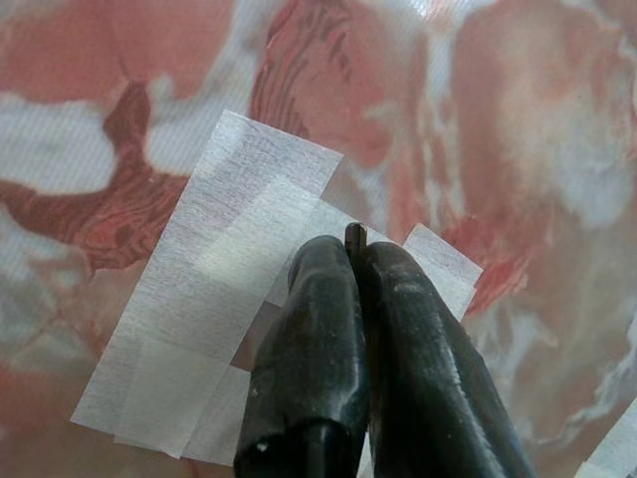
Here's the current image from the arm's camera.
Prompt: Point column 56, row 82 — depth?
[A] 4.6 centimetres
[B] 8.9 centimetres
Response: B

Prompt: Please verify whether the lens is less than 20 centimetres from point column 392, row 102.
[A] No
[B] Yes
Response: B

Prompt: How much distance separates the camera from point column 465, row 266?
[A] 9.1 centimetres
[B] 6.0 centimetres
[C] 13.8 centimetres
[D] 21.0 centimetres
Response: C

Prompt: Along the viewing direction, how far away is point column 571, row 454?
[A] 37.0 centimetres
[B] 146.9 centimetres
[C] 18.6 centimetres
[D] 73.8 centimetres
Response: C

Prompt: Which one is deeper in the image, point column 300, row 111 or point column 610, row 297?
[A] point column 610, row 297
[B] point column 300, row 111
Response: A

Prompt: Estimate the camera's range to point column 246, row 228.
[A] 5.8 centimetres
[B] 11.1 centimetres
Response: B

